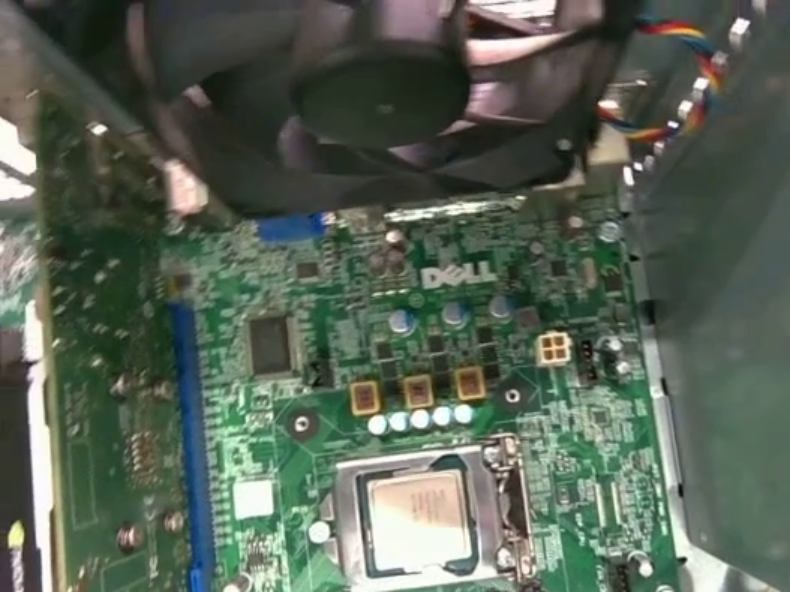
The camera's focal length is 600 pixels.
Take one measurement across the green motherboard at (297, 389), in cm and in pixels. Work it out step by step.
Actual size ≈ 17.7 cm
Edges: (55, 425), (639, 340)
Size in the image = √((639 - 55)² + (425 - 340)²) = 590 px
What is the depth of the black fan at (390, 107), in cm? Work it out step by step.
Actual size ≈ 9.3 cm
Edges: (153, 107), (592, 107)
Size in the image = 592 - 153 = 439 px
Distance = focal length · actual size / size in the image = 600 · 9.3 / 439 = 12.7 cm
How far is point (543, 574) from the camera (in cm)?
20.6
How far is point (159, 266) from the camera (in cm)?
19.6
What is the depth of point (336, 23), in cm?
10.2
